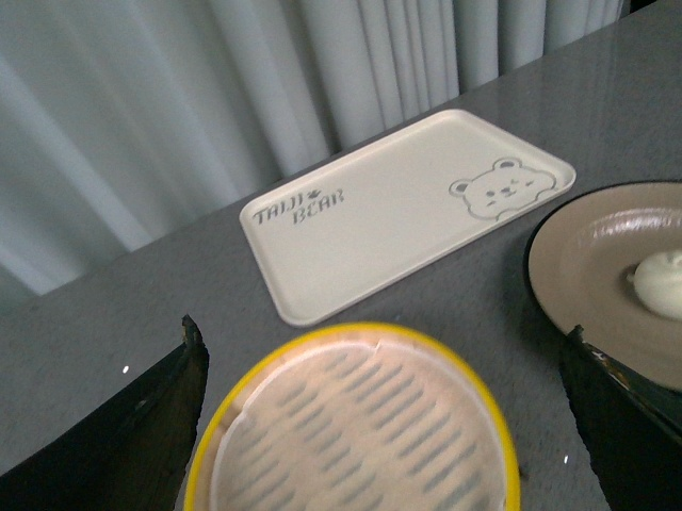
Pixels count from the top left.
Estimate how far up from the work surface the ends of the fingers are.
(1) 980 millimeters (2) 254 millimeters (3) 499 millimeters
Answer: (2) 254 millimeters
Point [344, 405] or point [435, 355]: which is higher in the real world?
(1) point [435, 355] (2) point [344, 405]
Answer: (1) point [435, 355]
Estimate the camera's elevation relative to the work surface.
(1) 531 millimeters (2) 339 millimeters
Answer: (2) 339 millimeters
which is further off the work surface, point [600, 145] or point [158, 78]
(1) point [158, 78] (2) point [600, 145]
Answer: (1) point [158, 78]
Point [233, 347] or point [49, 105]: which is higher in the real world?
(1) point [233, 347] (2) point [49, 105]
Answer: (2) point [49, 105]
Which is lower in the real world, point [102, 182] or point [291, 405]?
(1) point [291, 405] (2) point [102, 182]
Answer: (1) point [291, 405]
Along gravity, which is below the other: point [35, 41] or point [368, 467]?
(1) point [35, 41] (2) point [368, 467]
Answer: (2) point [368, 467]
